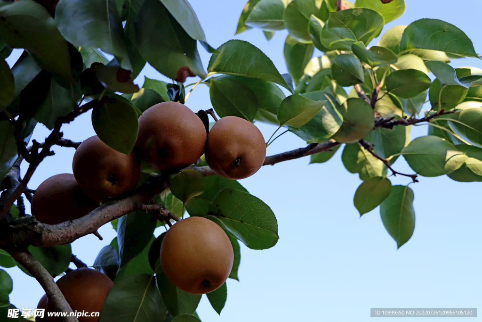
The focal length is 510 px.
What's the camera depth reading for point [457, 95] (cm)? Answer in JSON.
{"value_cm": 72.8}
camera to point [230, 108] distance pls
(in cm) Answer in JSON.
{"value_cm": 57.5}
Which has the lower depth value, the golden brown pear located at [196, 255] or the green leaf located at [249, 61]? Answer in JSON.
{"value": "golden brown pear"}
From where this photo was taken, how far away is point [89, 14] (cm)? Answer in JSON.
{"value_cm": 42.4}
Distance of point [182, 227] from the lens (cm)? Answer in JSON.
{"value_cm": 49.6}
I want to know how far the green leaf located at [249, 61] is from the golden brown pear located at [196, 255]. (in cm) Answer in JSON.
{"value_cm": 22.6}
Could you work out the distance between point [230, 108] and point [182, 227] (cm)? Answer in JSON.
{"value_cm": 15.5}
